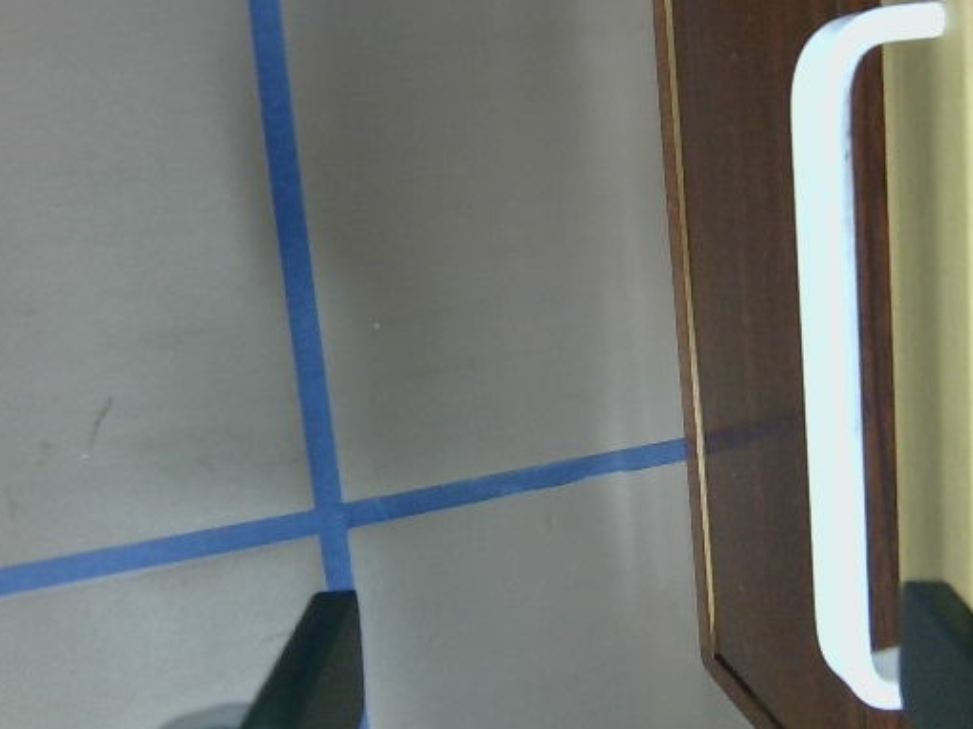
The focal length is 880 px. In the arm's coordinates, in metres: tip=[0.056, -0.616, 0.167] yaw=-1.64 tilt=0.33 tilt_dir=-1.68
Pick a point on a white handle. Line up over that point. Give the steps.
White handle: at (829, 360)
Going straight down, the gripper lands at: (433, 386)
Offset right in the picture ~ 0.062 m
Offset up in the picture ~ 0.035 m
Picture right, in the arm's axes = (cos(yaw), sin(yaw)) = (cos(-1.64), sin(-1.64)) = (-0.069, -0.998)
Picture up, in the arm's axes = (-sin(yaw), cos(yaw)) = (0.998, -0.069)
Move = offset right * picture right + offset up * picture up = 0.062 * (-0.069, -0.998) + 0.035 * (0.998, -0.069) = (0.031, -0.064) m
Goal = tip + move = (0.056, -0.616) + (0.031, -0.064) = (0.087, -0.680) m
Length of the move = sqrt(0.031**2 + (-0.064)**2) = 0.071 m
Lined up already (within 0.02 m)? 0.071 >= 0.02, so no
